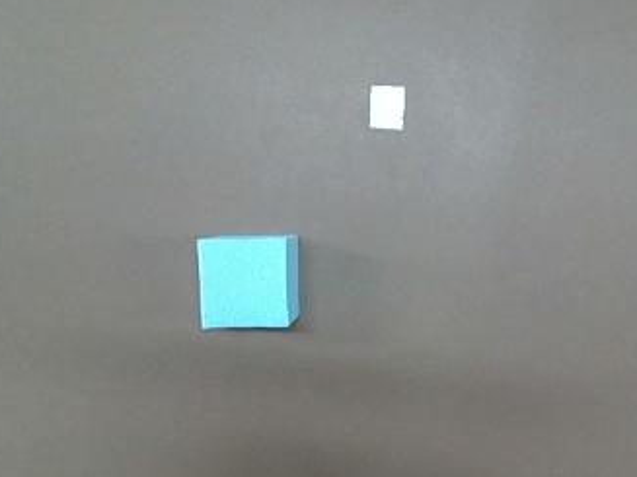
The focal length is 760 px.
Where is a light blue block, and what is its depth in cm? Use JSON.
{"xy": [248, 273], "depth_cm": 50.3}
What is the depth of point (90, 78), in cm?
54.1
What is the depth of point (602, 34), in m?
0.536
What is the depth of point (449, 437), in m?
0.578
